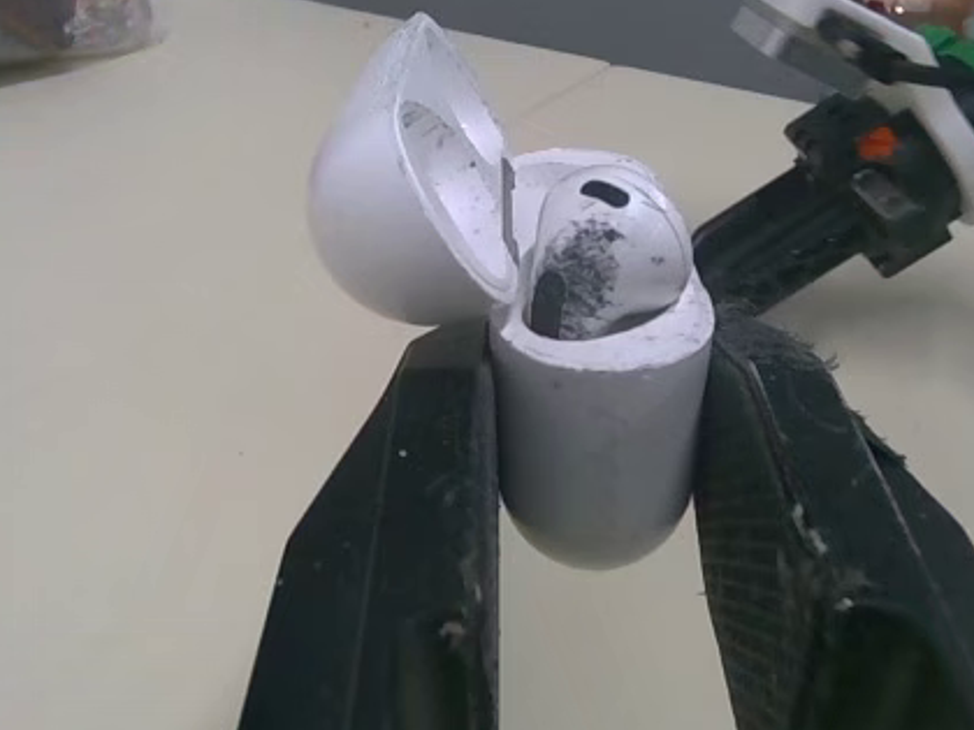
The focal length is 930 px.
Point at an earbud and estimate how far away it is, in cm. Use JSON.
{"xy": [613, 249], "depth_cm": 8.0}
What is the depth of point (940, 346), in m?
0.330
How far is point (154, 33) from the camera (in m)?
0.615
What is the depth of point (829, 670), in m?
0.061
